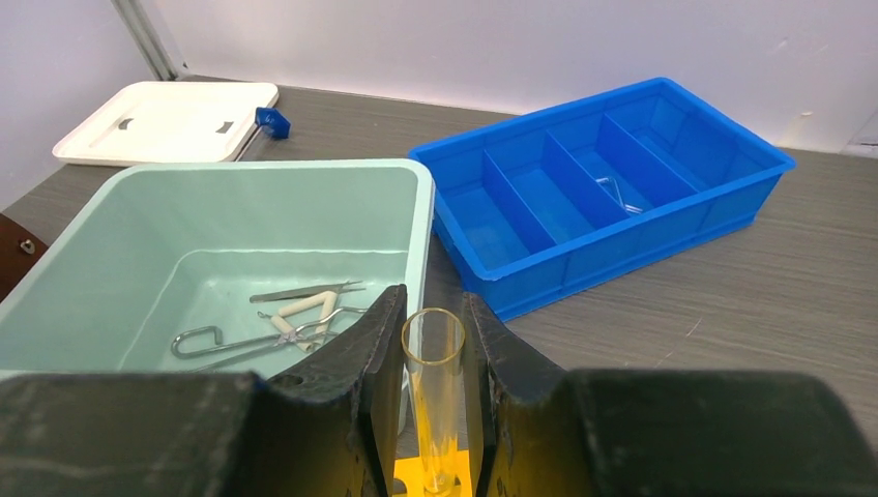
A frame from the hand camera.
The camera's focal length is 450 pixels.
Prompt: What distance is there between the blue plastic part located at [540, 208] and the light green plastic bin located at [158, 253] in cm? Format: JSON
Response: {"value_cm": 40.9}

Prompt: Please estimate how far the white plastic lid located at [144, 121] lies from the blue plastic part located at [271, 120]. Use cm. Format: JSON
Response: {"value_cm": 25.5}

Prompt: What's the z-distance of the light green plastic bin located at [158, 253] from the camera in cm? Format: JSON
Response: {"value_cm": 43.4}

